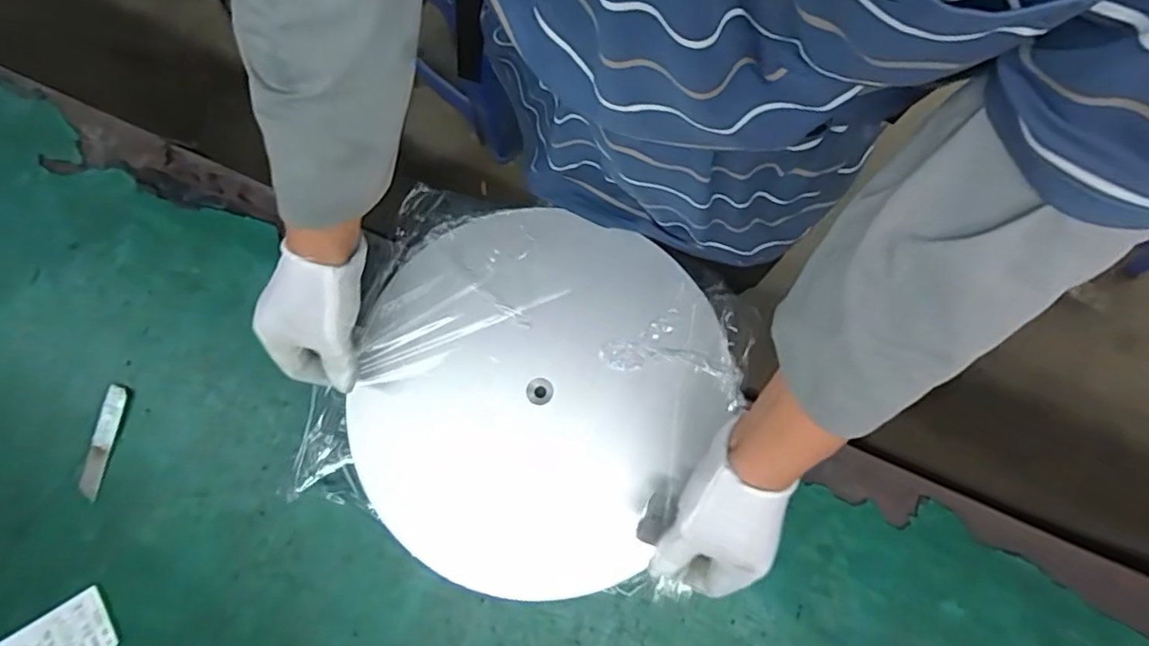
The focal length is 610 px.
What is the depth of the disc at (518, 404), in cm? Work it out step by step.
Endpoints: (348, 394), (738, 394)
Actual size ≈ 33.5 cm
Size in the image = 738 - 348 = 390 px
Distance from the camera = focal length * actual size / size in the image = 610 * 33.5 / 390 = 52.4 cm
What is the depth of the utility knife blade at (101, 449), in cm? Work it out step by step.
Endpoints: (121, 384), (85, 498)
Actual size ≈ 10.6 cm
Size in the image = sqrt((121 - 85)^2 + (498 - 384)^2) = 120 px
Distance from the camera = focal length * actual size / size in the image = 610 * 10.6 / 120 = 53.9 cm
